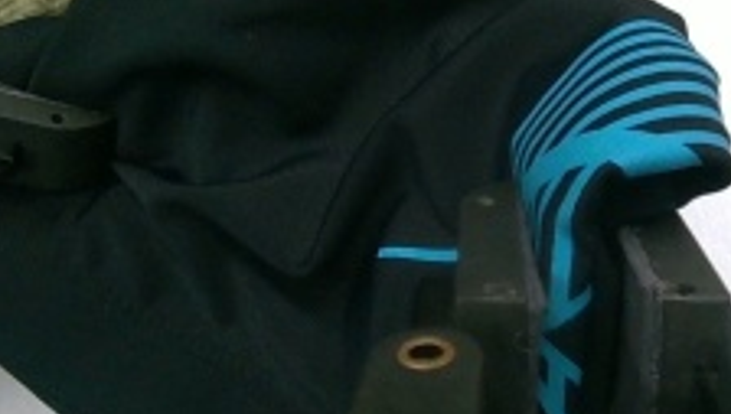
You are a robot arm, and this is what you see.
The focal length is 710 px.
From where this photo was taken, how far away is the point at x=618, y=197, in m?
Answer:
0.086 m
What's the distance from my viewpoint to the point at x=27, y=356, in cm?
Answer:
18.1 cm
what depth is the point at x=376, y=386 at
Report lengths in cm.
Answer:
6.6 cm
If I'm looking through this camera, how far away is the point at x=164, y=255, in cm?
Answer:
17.5 cm
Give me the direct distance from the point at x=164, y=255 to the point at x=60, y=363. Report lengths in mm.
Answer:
34 mm
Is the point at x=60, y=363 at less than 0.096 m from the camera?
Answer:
no
